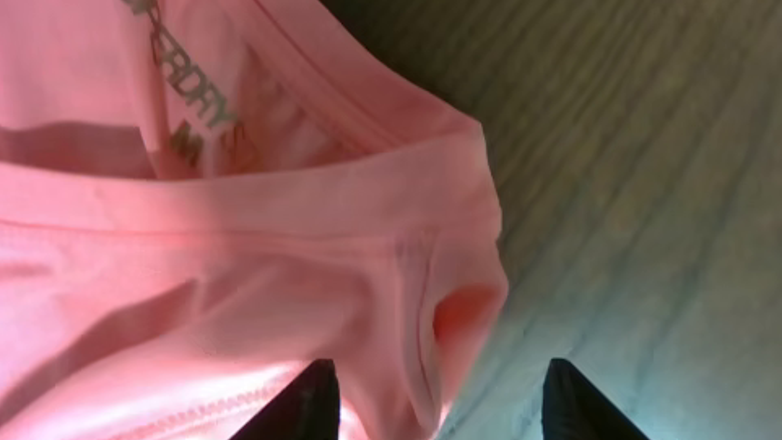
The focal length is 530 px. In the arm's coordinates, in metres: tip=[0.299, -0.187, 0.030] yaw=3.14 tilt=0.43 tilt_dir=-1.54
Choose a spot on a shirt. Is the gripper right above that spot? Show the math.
Shirt: pixel (122, 244)
Where the gripper would land: (442, 364)
Error right in the image: about -0.078 m
Error up in the image: about 0.026 m
Image right, in the arm's axes = (cos(yaw), sin(yaw)) = (cos(3.14), sin(3.14)) = (-1.000, 0.002)
Image up, in the arm's axes = (-sin(yaw), cos(yaw)) = (-0.002, -1.000)
Move = error right * image right + error up * image up = -0.078 * (-1.000, 0.002) + 0.026 * (-0.002, -1.000) = (0.078, -0.026) m
Target = tip + move = (0.299, -0.187) + (0.078, -0.026) = (0.377, -0.213) m
Distance to move = sqrt(0.078^2 + (-0.026)^2) = 0.082 m
Lined up (within 0.02 m)? 0.082 >= 0.02, so no
